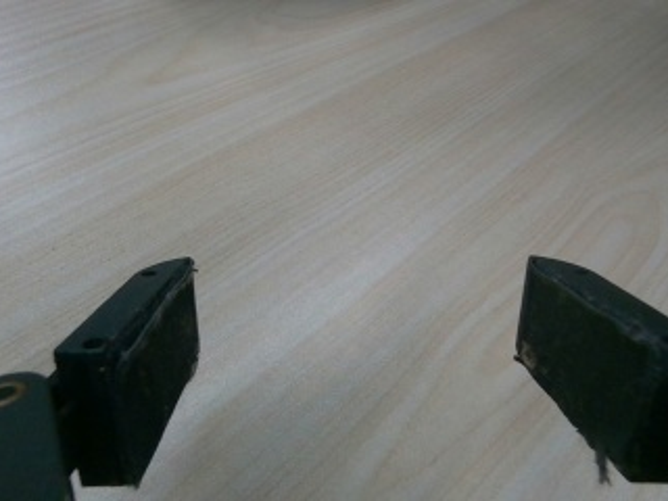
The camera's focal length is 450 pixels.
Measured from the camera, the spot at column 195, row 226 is 0.156 m away.
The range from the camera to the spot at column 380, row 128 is 0.201 m.
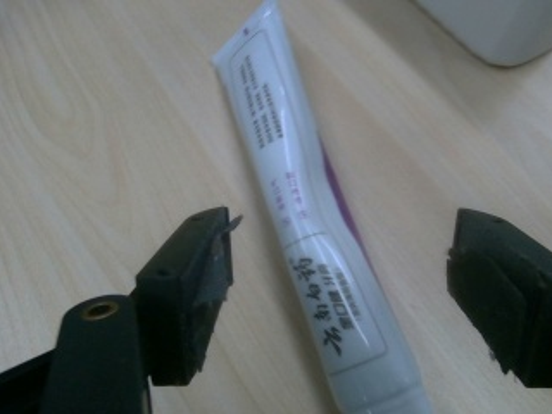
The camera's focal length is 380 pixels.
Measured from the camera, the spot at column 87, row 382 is 0.052 m away.
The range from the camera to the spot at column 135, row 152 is 0.180 m.
